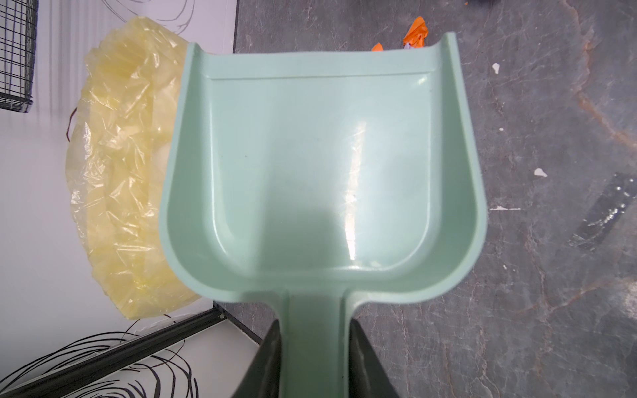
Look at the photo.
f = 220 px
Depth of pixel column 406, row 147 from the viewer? 12.0 cm.
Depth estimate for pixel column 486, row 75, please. 25.2 cm.
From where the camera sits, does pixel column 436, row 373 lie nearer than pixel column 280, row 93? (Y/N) N.
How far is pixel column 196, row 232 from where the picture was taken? 11.3 cm.
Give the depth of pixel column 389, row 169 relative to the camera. 11.9 cm.
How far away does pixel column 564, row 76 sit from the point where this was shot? 21.7 cm.
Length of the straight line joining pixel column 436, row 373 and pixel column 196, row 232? 33.5 cm.
